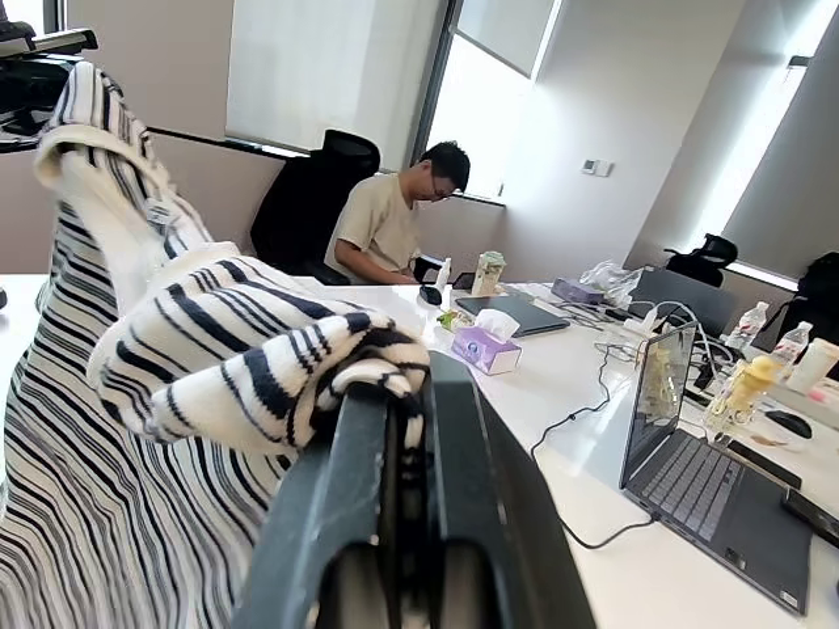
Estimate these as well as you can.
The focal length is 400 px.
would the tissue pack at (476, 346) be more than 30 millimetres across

yes

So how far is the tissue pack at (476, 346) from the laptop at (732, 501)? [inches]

Straight-line distance, the tissue pack at (476, 346) to the laptop at (732, 501): 21.3 inches.

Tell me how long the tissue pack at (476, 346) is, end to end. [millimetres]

In the real world, the longest dimension of the tissue pack at (476, 346) is about 157 millimetres.

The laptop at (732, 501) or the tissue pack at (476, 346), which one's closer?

Of the tissue pack at (476, 346) and the laptop at (732, 501), nearest the camera position is the laptop.

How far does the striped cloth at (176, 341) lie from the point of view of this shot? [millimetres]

In this image, the depth of the striped cloth at (176, 341) is roughly 94 millimetres.

